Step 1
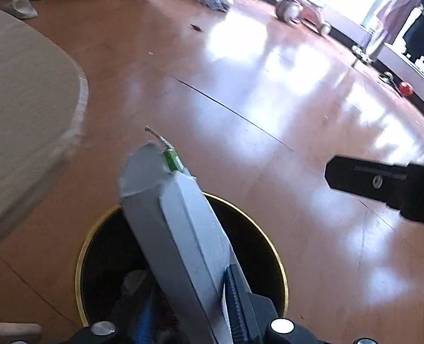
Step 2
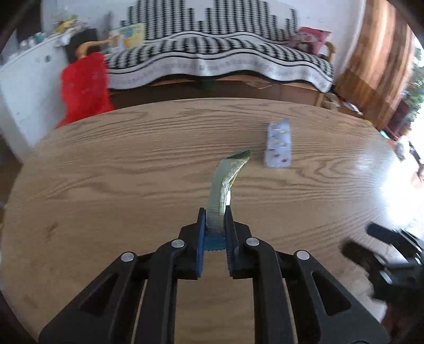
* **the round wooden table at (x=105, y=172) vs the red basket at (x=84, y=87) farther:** the red basket
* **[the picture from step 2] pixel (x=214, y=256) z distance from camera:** 6.2 in
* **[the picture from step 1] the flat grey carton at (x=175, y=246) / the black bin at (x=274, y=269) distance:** 11.3 in
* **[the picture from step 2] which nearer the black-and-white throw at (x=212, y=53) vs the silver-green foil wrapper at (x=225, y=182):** the silver-green foil wrapper
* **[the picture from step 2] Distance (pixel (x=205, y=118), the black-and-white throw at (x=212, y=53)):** 24.7 in
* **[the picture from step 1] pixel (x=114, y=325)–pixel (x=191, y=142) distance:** 29.7 in
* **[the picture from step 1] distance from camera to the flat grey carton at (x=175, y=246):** 3.6 in
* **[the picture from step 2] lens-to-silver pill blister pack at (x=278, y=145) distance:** 8.0 in
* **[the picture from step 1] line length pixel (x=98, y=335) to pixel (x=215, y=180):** 27.1 in
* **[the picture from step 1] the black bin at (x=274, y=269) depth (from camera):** 13.5 in
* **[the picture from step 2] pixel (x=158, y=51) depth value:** 25.1 in
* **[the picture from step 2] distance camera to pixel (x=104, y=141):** 10.0 in
